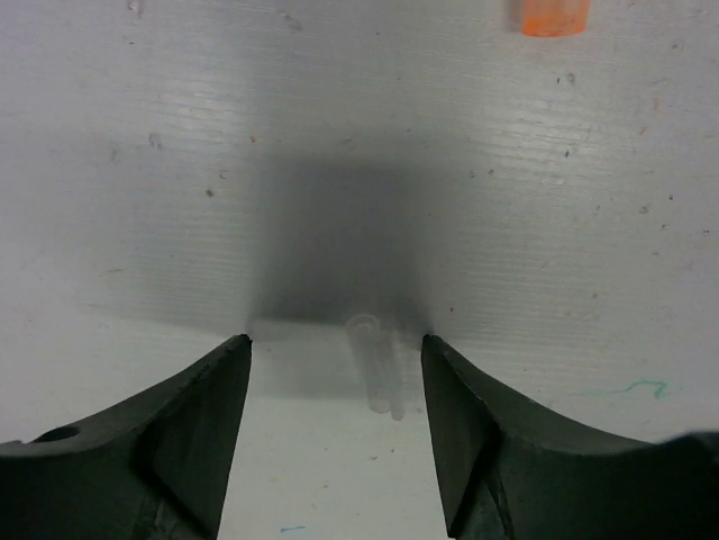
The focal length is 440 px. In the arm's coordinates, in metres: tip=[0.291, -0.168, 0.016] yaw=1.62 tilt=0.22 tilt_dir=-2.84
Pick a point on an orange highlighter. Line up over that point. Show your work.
Orange highlighter: at (540, 25)
Going straight down, the gripper lands at: (343, 336)
Offset right in the picture ≈ 0.044 m
Offset up in the picture ≈ 0.096 m
Picture right, in the arm's axes = (cos(yaw), sin(yaw)) = (cos(1.62), sin(1.62)) = (-0.049, 0.999)
Picture up, in the arm's axes = (-sin(yaw), cos(yaw)) = (-0.999, -0.049)
Move = offset right × picture right + offset up × picture up = 0.044 × (-0.049, 0.999) + 0.096 × (-0.999, -0.049) = (-0.098, 0.039) m
Target = tip + move = (0.291, -0.168) + (-0.098, 0.039) = (0.193, -0.129) m
Distance to move = √((-0.098)² + 0.039²) = 0.105 m
Lined up already (within 0.02 m)? 0.105 ≥ 0.02, so no
